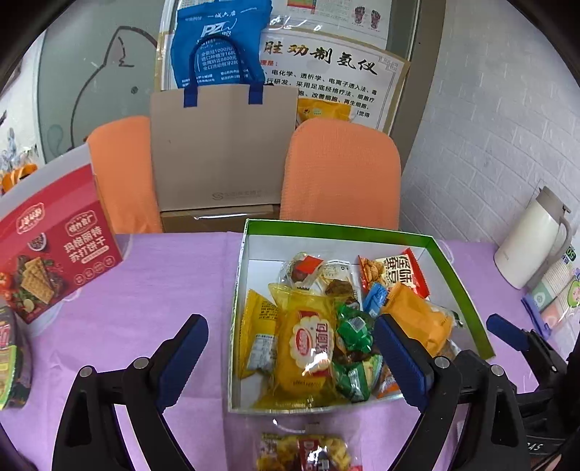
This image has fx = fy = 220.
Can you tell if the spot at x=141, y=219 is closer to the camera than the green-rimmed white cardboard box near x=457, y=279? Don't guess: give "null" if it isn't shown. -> no
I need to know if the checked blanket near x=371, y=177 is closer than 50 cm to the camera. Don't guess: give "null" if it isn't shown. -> null
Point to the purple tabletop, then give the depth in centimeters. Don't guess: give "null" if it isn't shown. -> x=145, y=290, 24.0 cm
